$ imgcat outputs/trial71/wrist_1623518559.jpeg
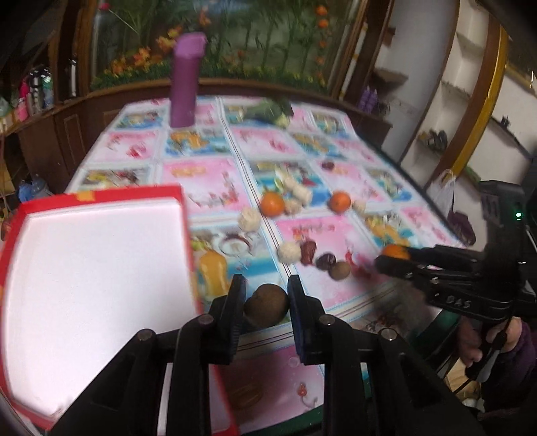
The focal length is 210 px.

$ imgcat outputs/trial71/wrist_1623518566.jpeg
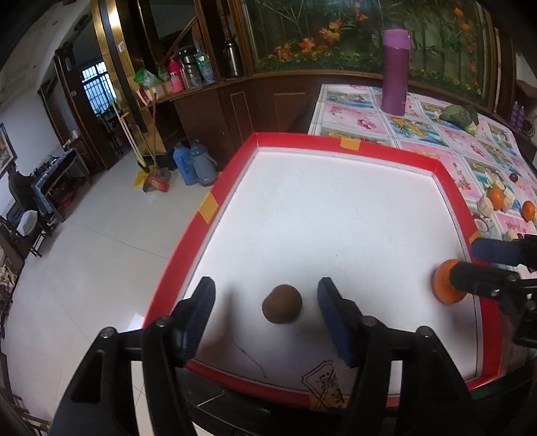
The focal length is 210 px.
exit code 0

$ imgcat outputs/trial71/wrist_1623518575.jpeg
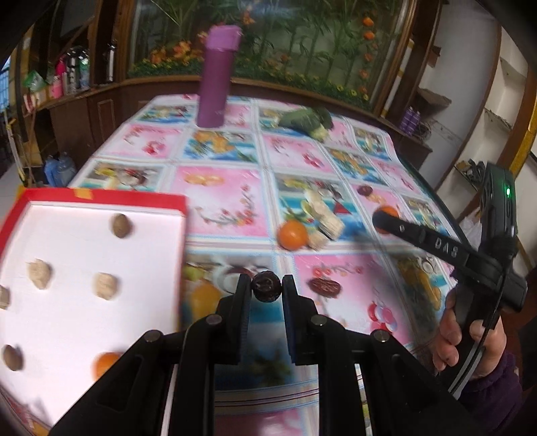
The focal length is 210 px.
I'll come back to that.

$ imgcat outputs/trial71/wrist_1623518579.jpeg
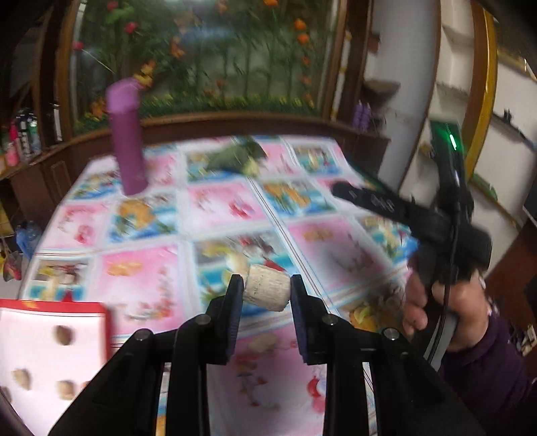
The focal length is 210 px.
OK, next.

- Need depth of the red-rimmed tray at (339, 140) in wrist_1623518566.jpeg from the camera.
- About 9 inches.
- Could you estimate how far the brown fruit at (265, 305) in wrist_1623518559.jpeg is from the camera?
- The camera is 5 inches from the brown fruit at (265, 305) in wrist_1623518559.jpeg.
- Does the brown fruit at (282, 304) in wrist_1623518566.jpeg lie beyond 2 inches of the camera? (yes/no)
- yes
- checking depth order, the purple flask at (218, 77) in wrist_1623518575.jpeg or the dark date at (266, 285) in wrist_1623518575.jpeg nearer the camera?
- The closer one is the dark date.
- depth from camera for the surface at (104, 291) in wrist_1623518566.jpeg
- Looks like 42 inches.
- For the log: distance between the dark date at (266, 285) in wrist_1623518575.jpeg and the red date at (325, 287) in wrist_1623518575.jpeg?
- About 4 inches.
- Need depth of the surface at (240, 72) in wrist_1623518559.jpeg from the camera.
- 42 inches.
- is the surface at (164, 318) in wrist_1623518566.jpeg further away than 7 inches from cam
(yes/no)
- no
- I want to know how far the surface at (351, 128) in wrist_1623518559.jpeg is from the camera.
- The depth is 26 inches.
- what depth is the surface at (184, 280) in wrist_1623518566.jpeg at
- Looks like 6 inches.
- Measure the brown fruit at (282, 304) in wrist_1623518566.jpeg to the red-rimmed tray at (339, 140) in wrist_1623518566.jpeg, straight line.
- About 8 inches apart.
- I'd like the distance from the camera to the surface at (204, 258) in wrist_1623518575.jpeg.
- 8 inches, roughly.
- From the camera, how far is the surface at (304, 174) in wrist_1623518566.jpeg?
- Estimated at 9 inches.
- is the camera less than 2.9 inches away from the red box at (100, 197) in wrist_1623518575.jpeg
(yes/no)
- no
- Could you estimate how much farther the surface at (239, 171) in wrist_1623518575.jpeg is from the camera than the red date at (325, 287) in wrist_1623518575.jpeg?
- Estimated 4 inches.
